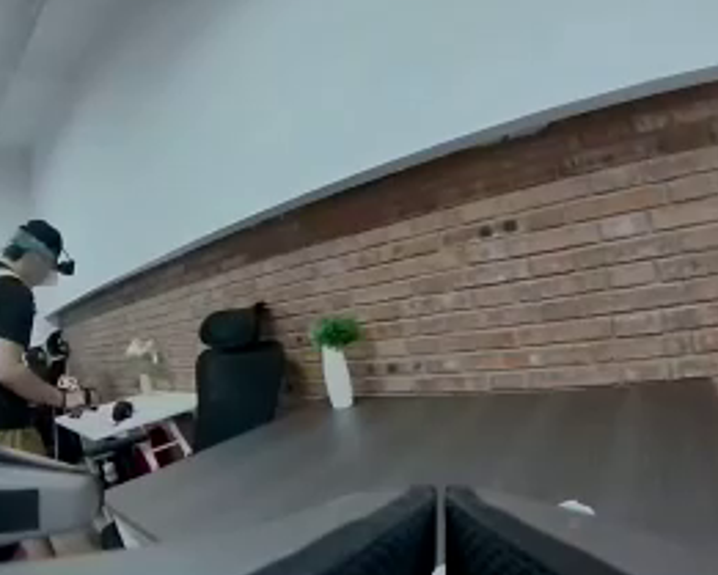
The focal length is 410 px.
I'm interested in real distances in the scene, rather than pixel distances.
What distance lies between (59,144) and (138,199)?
186.9cm

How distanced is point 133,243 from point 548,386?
6.886 feet

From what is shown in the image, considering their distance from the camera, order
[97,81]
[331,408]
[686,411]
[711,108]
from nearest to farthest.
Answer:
[686,411]
[711,108]
[331,408]
[97,81]

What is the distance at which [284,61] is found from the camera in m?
1.329

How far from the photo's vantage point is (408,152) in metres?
1.052

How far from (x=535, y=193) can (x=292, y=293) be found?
0.944 m

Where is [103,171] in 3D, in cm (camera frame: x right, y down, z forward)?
(-159.8, -70.0, 241.2)

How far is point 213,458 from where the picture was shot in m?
1.039

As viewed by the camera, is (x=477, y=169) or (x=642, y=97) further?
(x=477, y=169)

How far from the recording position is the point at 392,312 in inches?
50.89

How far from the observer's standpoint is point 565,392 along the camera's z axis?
0.946 metres

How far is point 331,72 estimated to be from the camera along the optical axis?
1.202 meters

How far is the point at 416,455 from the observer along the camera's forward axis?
804mm

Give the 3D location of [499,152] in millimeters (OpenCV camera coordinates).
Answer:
(365, -362, 1030)

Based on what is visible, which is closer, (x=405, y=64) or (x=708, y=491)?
(x=708, y=491)

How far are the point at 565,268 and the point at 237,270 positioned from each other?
131.6cm

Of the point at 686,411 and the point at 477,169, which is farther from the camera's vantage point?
the point at 477,169

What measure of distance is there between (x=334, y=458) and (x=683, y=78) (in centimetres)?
111.7

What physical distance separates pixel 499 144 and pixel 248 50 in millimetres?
1030

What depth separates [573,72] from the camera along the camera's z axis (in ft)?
2.525

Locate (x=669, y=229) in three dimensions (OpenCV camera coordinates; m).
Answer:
(0.704, -0.136, 0.781)

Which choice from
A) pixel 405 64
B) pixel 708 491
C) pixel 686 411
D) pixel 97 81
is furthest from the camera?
pixel 97 81

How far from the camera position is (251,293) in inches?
67.97
